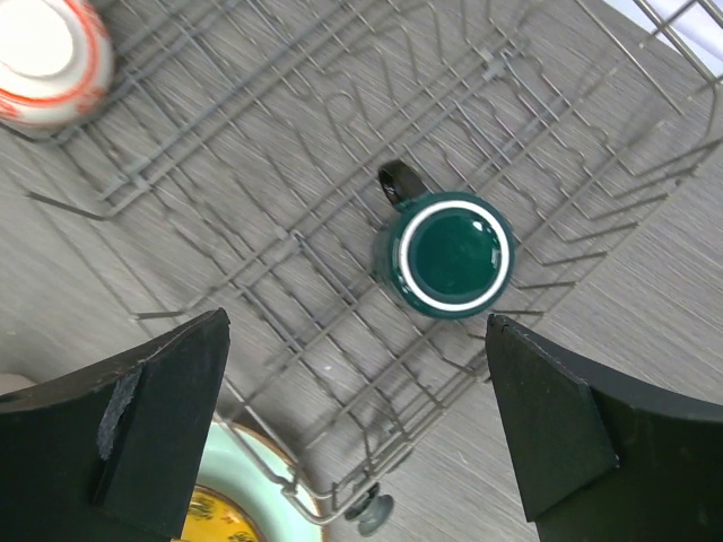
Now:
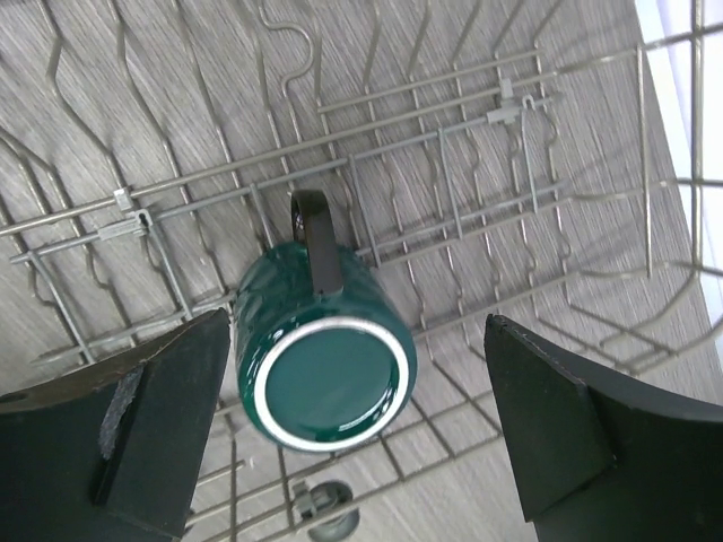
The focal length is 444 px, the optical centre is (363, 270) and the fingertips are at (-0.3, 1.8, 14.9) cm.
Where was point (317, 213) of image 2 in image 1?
[401, 171]
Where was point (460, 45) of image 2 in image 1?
[440, 49]
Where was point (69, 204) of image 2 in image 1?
[253, 251]
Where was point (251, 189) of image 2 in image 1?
[352, 193]
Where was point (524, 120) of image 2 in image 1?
[511, 67]
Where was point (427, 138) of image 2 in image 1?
[450, 111]
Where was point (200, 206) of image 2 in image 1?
[326, 219]
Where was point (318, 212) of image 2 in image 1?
[401, 170]
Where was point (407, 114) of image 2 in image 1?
[428, 104]
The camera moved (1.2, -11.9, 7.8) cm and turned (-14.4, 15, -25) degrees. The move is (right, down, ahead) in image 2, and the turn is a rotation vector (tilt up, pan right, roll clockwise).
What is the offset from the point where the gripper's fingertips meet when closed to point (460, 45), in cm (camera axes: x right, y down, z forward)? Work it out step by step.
Match in image 1: (440, 49)
Lens distortion: small
Corrected for the turn = (440, 49) rotated by (14.4, -15, 25) degrees = (451, -58)
Parallax in y = -58 - 45 = -103 px
Pixels from centre = -58 - 270 = -328 px
Depth = (focal length * move down - pixels from centre * move ahead) / parallax = (444 * (-11.9) - (-328) * 7.8) / (-103) = (-5283.6 - (-2558.4)) / (-103) = -2725.2 / (-103) = 26.5 cm
Right of the camera = (x - centre x) * depth / focal length = (460 - 363) * 26.5 / 444 = 5.8 cm
Down from the camera = (y - centre y) * depth / focal length = (45 - 270) * 26.5 / 444 = -13.4 cm
From the fingertips = (right, down, depth) - fingertips = (5.8, -13.4, 26.5) - (-0.3, 1.8, 14.9) = (6.1, -15.2, 11.6) cm
Is that point where the fingertips would close? no
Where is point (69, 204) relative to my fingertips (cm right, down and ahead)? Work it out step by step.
Match in image 1: (253, 251)
Lens distortion: small
Corrected for the turn = (253, 251) rotated by (14.4, -15, 25) degrees = (159, 49)
Parallax in y = 49 - 204 = -155 px
Pixels from centre = 49 - 270 = -221 px
Depth = (focal length * move down - pixels from centre * move ahead) / parallax = (444 * (-11.9) - (-221) * 7.8) / (-155) = (-5283.6 - (-1723.8)) / (-155) = -3559.8 / (-155) = 23.0 cm
Right of the camera ~ -15.4 cm
Down from the camera ~ -3.4 cm
From the fingertips = (right, down, depth) - fingertips = (-15.4, -3.4, 23.0) - (-0.3, 1.8, 14.9) = (-15.1, -5.2, 8.1) cm
Is that point where the fingertips would close? no
